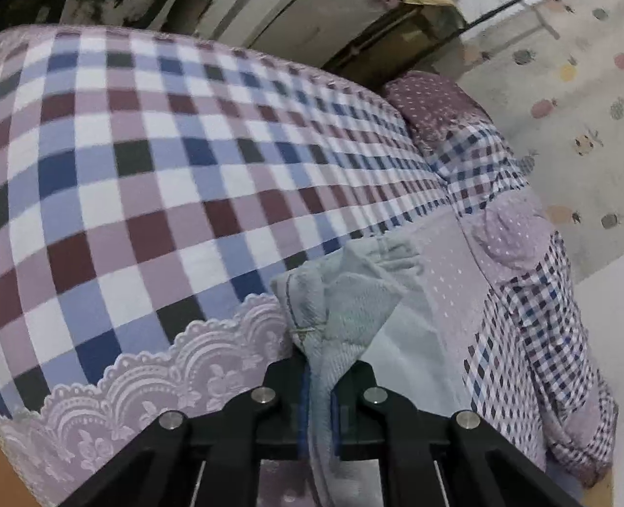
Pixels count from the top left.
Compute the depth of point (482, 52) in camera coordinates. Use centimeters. 95.3
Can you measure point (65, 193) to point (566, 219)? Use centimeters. 149.1
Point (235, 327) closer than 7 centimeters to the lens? no
